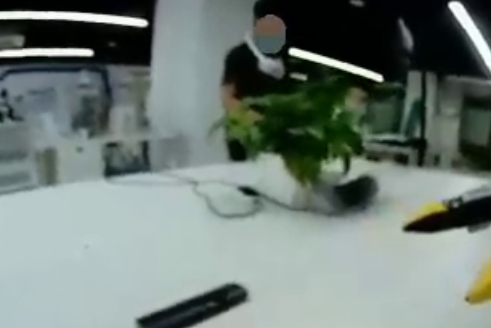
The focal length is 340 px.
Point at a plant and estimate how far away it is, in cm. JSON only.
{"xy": [308, 126], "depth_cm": 76.7}
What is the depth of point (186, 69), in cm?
325.9
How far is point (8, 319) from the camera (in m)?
0.304
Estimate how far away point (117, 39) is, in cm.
380.1
